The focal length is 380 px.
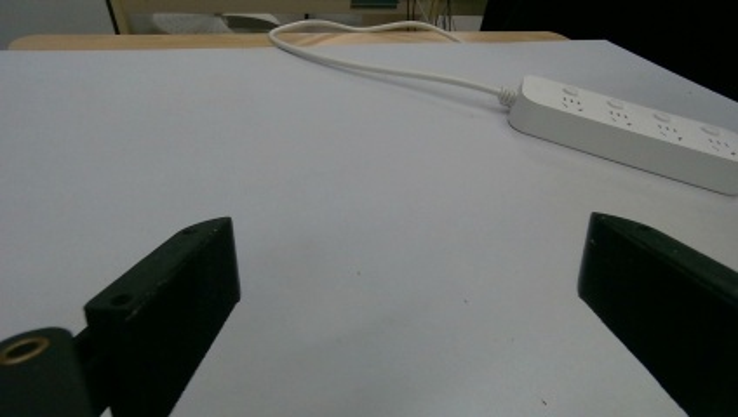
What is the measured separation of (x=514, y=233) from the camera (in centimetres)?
24.8

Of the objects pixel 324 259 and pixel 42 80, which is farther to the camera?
pixel 42 80

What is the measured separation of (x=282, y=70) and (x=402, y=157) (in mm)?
175

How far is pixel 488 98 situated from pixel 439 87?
5.3cm

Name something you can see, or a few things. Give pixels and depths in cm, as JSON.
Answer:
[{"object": "strip", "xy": [629, 131], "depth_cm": 31.7}]

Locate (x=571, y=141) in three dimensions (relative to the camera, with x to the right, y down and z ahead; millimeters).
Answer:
(182, -61, 338)

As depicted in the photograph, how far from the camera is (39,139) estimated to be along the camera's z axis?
0.252m

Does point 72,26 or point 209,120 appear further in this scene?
point 72,26

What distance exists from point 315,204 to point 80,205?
0.440ft

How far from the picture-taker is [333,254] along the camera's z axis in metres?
0.214

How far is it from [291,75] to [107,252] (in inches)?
9.70

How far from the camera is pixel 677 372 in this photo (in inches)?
2.78

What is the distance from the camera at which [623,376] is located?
182mm

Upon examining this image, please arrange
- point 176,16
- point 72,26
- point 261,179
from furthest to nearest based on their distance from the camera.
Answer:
1. point 176,16
2. point 72,26
3. point 261,179

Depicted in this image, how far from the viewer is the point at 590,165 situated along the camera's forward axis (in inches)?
12.82

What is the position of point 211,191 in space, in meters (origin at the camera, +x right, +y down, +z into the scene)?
(-0.099, -0.011, 0.237)

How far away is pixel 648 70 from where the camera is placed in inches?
21.80

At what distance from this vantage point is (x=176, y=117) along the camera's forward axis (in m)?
0.293
